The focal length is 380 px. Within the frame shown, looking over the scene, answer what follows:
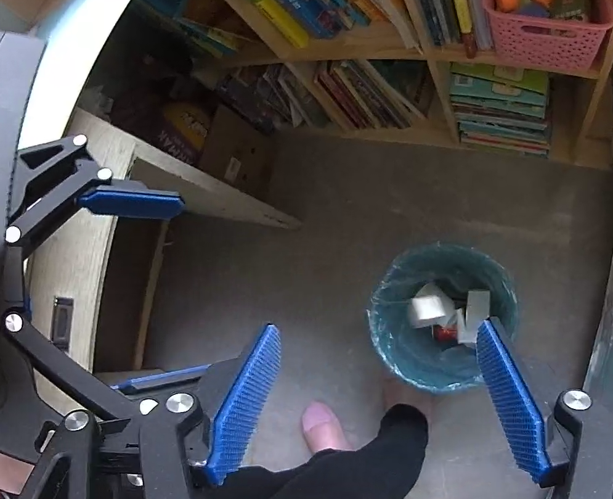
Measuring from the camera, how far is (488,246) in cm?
79.7

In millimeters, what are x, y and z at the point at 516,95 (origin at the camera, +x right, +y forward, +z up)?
(390, 595, 296)

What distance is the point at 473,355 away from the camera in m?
0.657

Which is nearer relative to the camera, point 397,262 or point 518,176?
point 397,262

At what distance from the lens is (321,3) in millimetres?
562

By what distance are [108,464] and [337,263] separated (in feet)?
2.954

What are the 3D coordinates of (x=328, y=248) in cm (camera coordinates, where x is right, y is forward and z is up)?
(5.7, 98.1, 0.2)

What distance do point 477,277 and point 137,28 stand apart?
889 mm

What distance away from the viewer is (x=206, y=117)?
0.847 meters

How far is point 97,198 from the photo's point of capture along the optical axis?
166mm

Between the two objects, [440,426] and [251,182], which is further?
[251,182]

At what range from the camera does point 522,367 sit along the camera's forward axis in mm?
83

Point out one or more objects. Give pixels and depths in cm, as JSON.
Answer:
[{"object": "pale wood desk", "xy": [89, 261], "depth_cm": 48.9}, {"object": "wooden bookshelf", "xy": [433, 53], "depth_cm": 53.1}]

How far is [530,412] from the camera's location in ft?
0.224

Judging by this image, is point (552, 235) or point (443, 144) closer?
point (552, 235)

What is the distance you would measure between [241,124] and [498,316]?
2.492 ft

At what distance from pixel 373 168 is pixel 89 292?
0.740 m

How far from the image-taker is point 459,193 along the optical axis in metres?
0.848
